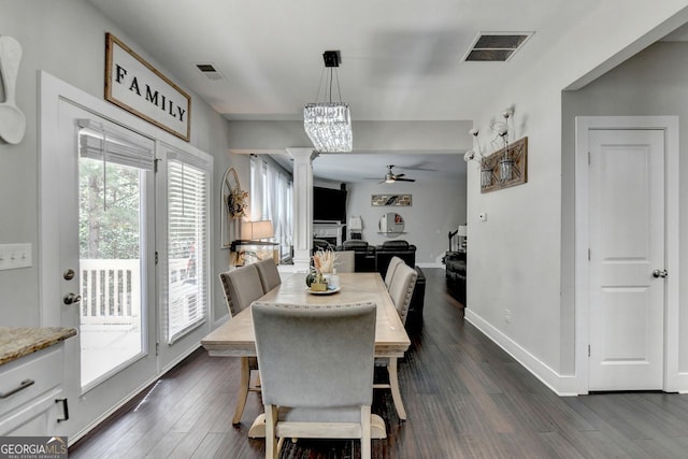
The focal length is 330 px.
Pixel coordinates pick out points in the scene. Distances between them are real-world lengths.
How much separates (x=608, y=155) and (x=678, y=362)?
1727 mm

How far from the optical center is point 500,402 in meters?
2.48

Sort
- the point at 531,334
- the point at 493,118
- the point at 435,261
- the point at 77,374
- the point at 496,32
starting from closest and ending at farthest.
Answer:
1. the point at 77,374
2. the point at 496,32
3. the point at 531,334
4. the point at 493,118
5. the point at 435,261

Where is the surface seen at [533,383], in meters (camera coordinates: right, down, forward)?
(1.58, 1.28, 2.79)

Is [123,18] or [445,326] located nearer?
[123,18]

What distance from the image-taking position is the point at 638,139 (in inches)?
103

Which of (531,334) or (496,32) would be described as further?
(531,334)

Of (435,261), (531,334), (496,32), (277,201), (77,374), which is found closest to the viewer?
(77,374)

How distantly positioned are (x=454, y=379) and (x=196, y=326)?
2.67 m

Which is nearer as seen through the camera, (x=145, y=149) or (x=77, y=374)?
(x=77, y=374)

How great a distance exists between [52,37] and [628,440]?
13.7 feet

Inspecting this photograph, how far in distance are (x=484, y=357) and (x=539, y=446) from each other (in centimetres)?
138

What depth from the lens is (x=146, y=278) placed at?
9.18ft

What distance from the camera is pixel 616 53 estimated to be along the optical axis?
2082 millimetres

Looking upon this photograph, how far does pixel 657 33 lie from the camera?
1.89 m

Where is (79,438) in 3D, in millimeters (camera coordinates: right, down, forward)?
(-1642, 1292, 2070)

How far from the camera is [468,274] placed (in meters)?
4.72

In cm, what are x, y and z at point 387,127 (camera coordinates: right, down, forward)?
(59, -140, 457)

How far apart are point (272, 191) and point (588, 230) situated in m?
5.63

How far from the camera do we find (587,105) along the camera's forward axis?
262 cm

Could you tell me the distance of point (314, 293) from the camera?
2.63 meters

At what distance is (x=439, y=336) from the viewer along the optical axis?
398 centimetres

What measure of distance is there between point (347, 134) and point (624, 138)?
225 cm
